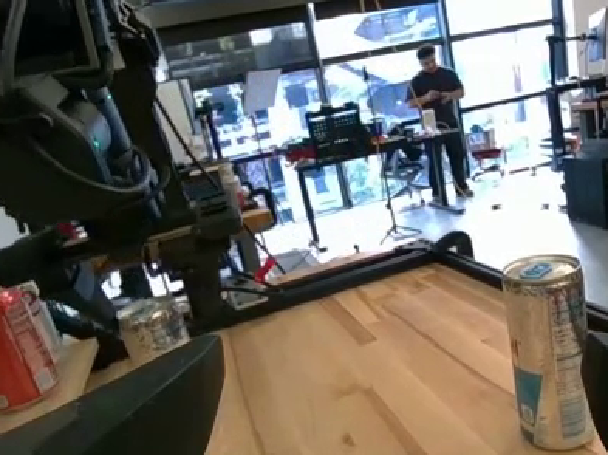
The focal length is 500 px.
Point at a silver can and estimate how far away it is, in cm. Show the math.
Pixel: (543, 277)
Edges: (541, 255), (555, 450)
Size in the image = √((555 − 541)² + (450 − 255)²) = 196 px
Actual size ≈ 14.0 cm
Distance = focal length × actual size / size in the image = 500 × 14.0 / 196 = 35.7 cm
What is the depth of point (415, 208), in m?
4.44
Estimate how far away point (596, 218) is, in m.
3.35
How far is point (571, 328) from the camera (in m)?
0.33
